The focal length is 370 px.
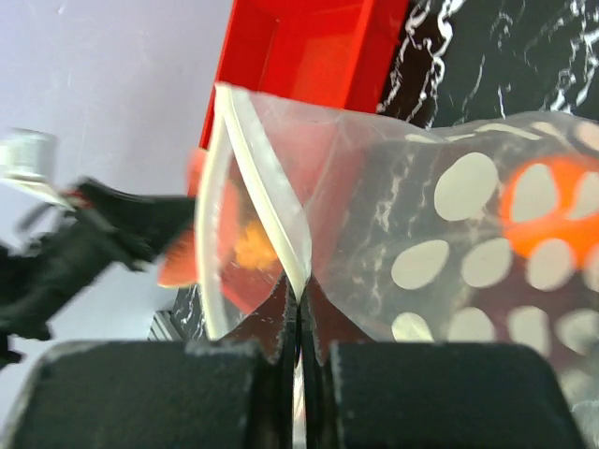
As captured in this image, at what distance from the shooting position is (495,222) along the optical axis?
335 mm

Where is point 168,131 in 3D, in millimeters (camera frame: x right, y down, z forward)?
(-252, -183, 686)

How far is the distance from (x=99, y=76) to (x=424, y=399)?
0.703 m

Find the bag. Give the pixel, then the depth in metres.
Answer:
(449, 215), 0.366 metres

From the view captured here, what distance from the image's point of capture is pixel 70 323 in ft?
2.416

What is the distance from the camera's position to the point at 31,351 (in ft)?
2.308

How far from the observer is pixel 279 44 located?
0.591m

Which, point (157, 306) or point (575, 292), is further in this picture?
point (157, 306)

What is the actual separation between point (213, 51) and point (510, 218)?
58.6 centimetres

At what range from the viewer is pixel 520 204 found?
0.320 m

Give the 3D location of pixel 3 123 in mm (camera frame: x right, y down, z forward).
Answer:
(-448, -156, 541)

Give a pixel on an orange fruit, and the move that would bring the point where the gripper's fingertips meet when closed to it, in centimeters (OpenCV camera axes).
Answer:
(553, 215), offset (20.9, -3.0, 15.1)

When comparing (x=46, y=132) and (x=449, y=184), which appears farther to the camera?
(x=46, y=132)

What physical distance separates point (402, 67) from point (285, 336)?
417 mm

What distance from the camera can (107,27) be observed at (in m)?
0.566

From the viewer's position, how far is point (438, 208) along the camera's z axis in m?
0.376

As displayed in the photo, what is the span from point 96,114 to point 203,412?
69.9cm

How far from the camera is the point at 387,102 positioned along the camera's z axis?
43.3 cm

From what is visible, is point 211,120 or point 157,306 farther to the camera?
point 157,306
